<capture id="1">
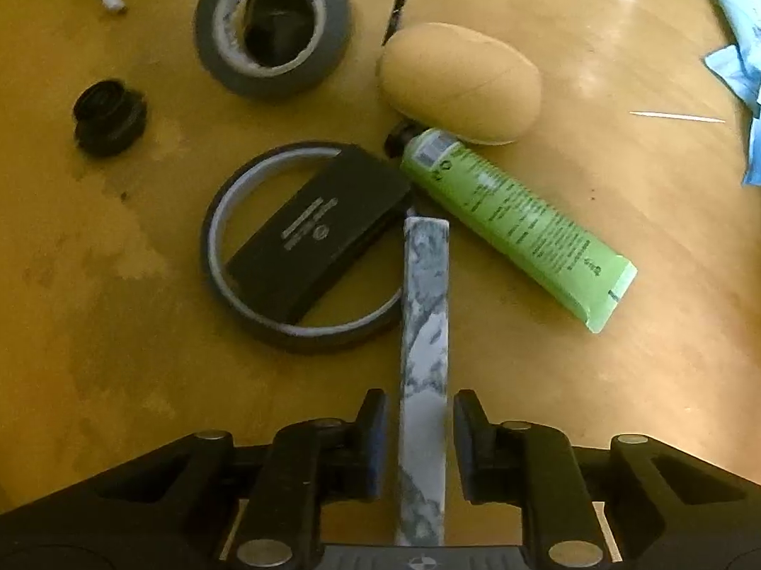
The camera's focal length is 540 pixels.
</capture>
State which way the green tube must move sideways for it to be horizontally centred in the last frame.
left
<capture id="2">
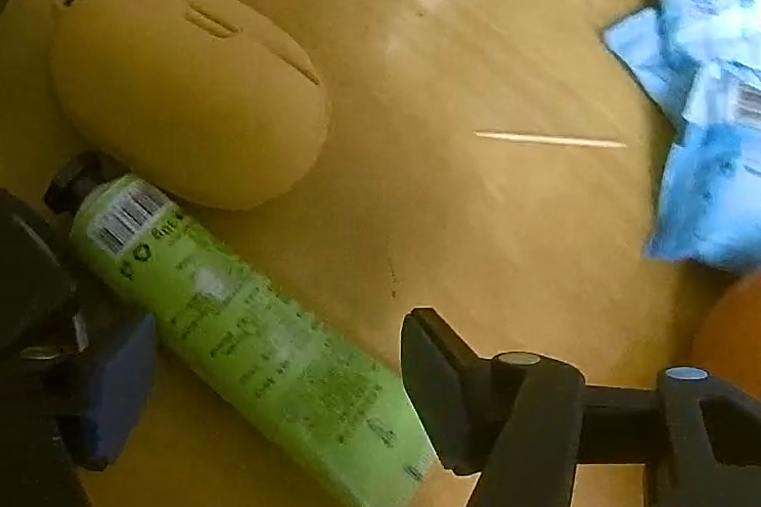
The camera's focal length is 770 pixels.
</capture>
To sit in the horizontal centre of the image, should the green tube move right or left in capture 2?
right
